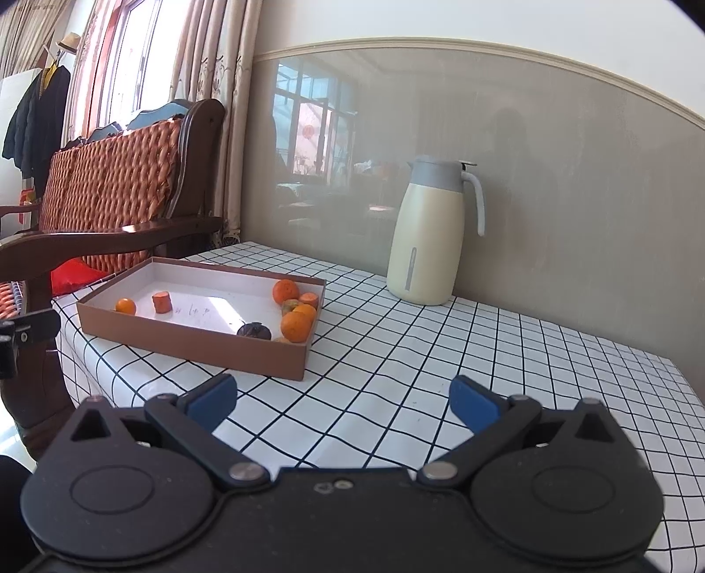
> How much distance separates the camera from the point at [410, 125] (centimetres)? Answer in JSON.
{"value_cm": 64}
> Compare the depth of the point at [210, 87] and the point at [587, 191]. Which is farther? Answer in JSON.
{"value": "point at [210, 87]"}
> The point at [485, 46] and the point at [204, 121]: which is further from the camera? Answer in JSON.
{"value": "point at [204, 121]"}
